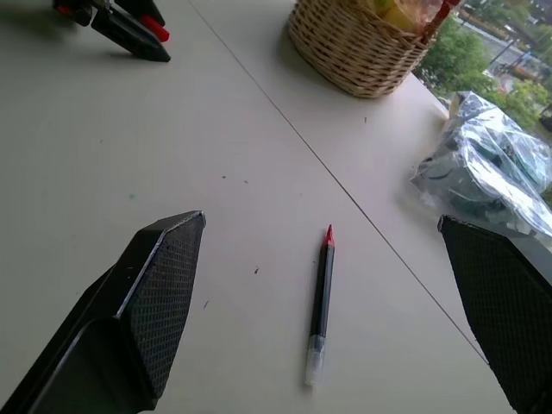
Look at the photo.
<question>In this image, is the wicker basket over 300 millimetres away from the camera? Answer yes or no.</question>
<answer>Yes.</answer>
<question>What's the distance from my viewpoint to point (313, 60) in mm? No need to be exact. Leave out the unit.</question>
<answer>496</answer>
